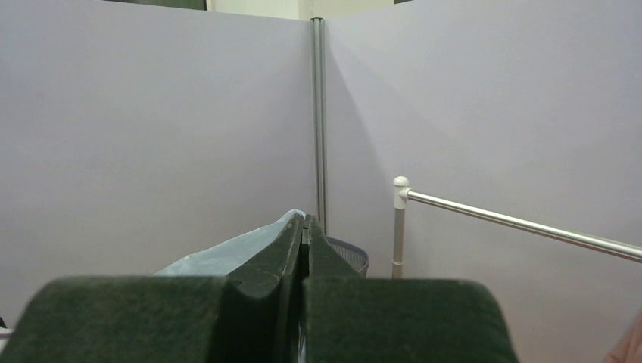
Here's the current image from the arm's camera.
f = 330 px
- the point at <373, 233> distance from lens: 1024 mm
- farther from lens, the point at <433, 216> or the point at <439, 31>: the point at <433, 216>
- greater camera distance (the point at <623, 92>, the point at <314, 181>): the point at <314, 181>
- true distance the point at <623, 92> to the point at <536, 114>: 125 mm
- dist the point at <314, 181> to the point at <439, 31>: 610 mm
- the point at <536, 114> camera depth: 627 mm
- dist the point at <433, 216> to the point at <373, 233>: 228 mm
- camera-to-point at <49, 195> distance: 680 mm
